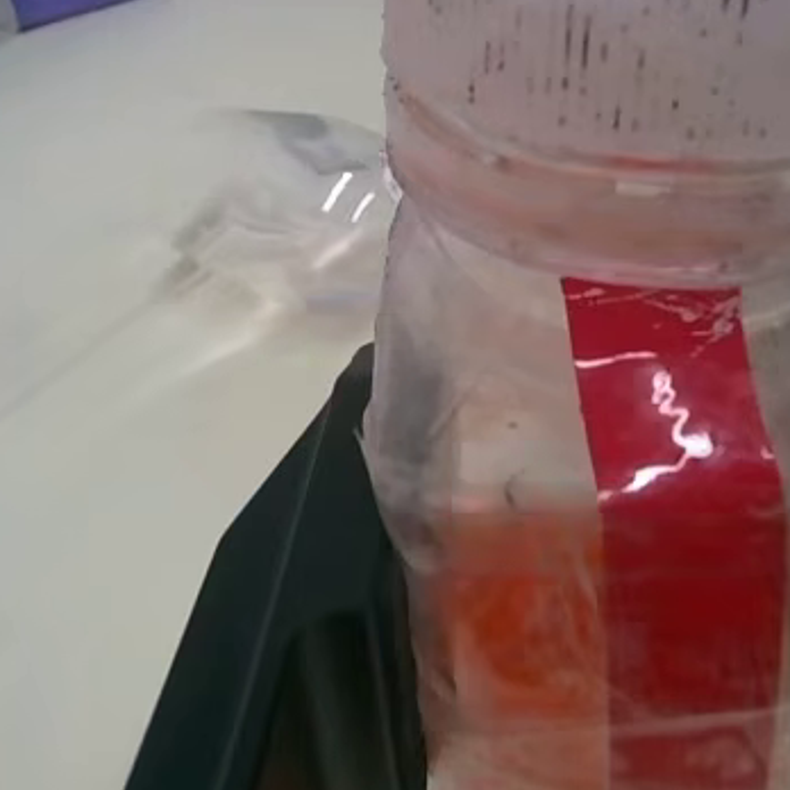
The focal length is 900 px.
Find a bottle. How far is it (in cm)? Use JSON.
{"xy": [627, 275], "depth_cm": 6.0}
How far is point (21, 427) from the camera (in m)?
0.274
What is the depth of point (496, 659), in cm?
6.2
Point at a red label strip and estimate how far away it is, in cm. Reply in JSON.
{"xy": [688, 475], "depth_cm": 5.6}
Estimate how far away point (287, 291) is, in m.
0.323
